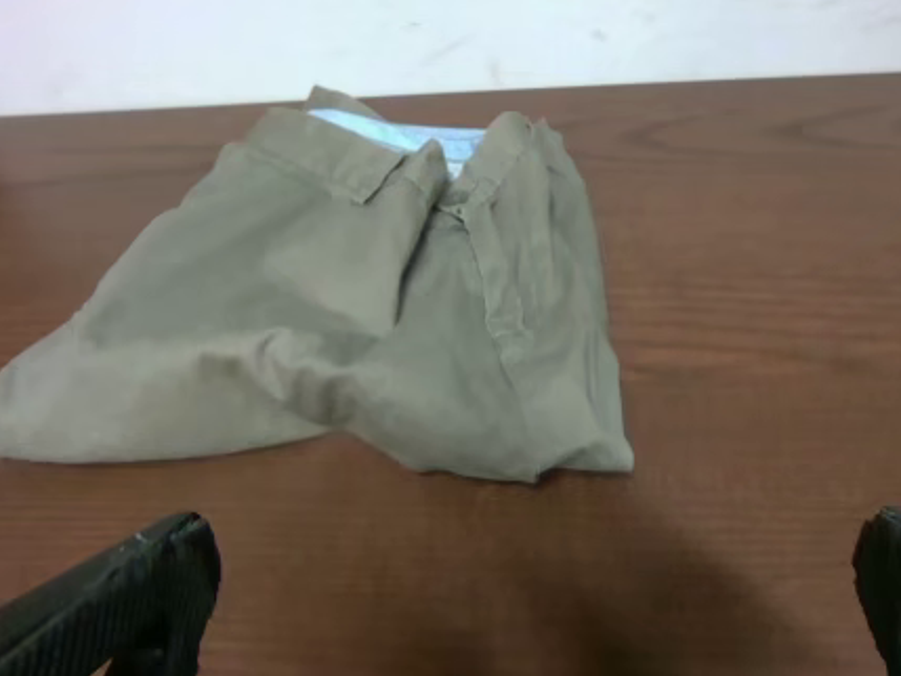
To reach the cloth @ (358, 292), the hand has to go left.
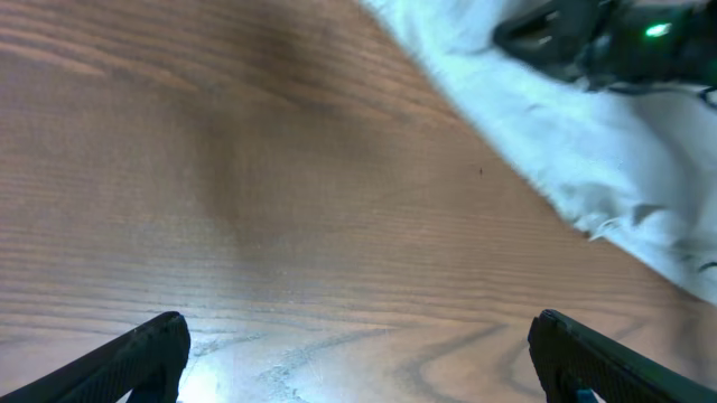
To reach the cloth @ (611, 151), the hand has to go right.
